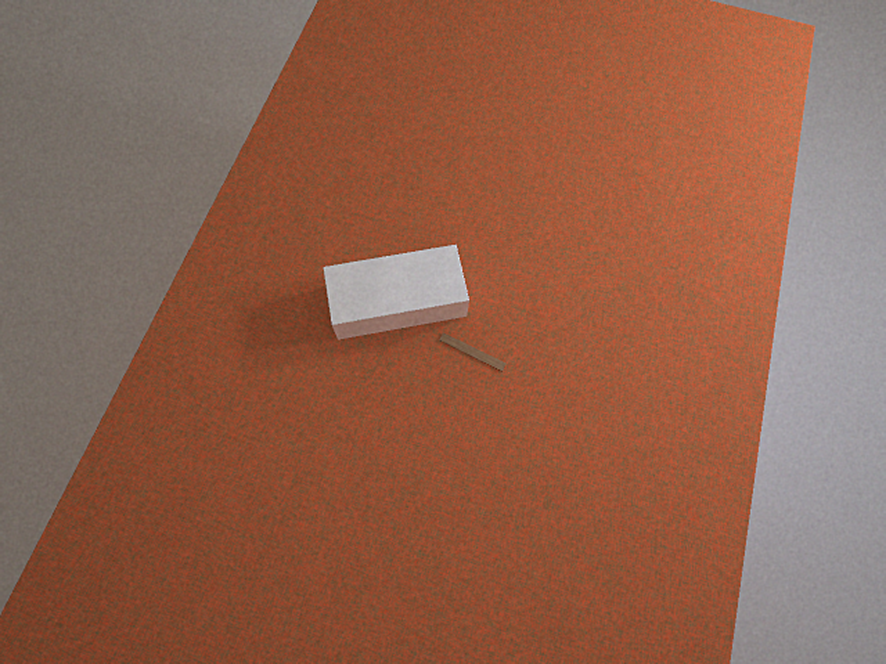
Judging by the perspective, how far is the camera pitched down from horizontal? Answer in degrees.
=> About 70 deg
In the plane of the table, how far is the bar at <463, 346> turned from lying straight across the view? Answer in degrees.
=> About 27 deg
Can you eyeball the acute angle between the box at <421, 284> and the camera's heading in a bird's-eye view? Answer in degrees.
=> About 75 deg
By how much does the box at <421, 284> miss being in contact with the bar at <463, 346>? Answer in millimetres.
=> About 21 millimetres
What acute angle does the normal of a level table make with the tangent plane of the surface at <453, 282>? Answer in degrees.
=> About 90 deg
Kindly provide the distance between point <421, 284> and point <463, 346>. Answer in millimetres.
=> About 119 millimetres
